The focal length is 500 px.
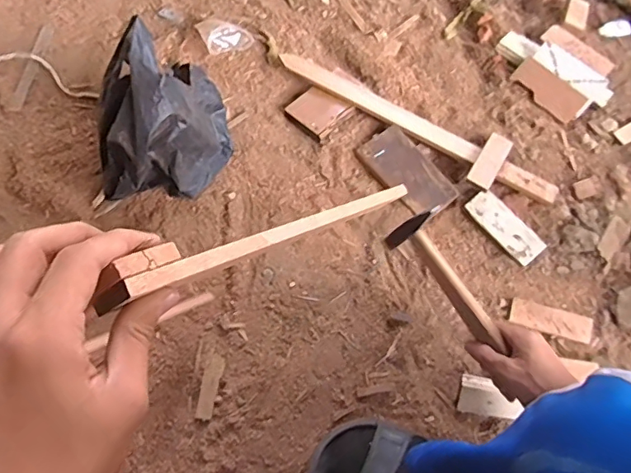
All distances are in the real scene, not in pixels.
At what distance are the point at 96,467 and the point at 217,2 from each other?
0.93 meters

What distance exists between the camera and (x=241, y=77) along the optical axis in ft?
2.84

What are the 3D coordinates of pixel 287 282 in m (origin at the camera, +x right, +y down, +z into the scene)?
(-0.040, 0.066, 0.724)

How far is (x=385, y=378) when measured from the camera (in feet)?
2.23

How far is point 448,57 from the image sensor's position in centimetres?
92.6

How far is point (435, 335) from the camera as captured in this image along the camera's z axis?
71.4cm

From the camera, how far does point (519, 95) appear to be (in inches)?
34.94

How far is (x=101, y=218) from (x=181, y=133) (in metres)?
0.19

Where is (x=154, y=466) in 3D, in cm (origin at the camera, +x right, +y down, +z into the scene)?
(-20.2, 28.9, 63.3)

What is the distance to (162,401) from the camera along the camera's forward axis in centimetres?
65.7

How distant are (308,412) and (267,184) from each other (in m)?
0.34

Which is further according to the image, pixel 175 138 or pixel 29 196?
pixel 29 196

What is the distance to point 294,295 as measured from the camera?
71.8 cm

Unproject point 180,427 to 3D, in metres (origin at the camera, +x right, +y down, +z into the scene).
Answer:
(-0.173, 0.244, 0.645)

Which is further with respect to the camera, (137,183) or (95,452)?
(137,183)

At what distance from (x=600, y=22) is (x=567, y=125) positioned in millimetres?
283

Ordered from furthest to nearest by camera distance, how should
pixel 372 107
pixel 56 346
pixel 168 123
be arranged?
pixel 372 107 → pixel 168 123 → pixel 56 346

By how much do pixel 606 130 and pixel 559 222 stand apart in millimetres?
213

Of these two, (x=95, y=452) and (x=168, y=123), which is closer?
(x=95, y=452)

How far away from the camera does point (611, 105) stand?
88.9 centimetres

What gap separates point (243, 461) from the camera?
637 mm

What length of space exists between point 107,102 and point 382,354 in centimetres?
50.8

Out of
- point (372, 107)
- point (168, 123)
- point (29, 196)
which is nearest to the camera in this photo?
point (168, 123)
